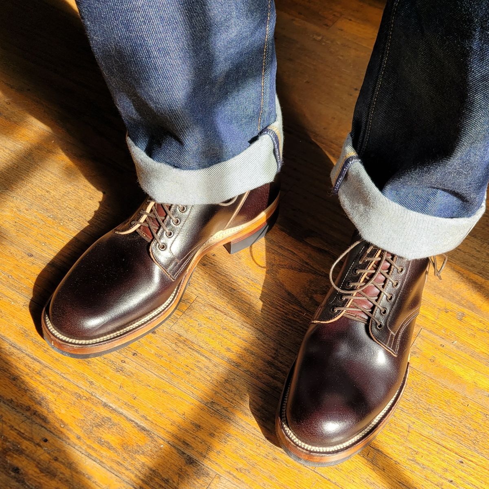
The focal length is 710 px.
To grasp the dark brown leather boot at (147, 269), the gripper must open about 97 millimetres.
